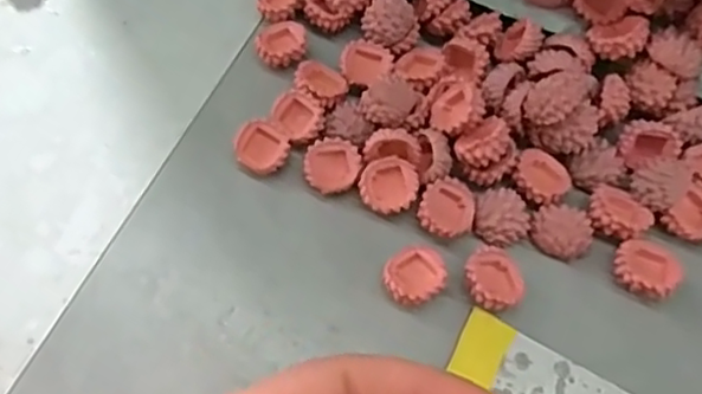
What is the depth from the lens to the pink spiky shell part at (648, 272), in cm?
23.9
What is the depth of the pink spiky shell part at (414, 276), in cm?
23.9
